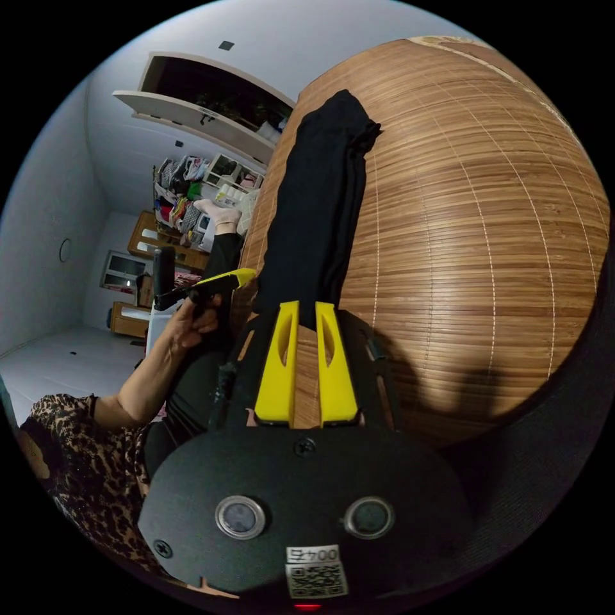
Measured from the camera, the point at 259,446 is 44mm away.
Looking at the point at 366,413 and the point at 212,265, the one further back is the point at 212,265.
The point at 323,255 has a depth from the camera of 217mm.
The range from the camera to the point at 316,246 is 230mm.
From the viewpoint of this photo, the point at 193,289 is 247mm away.
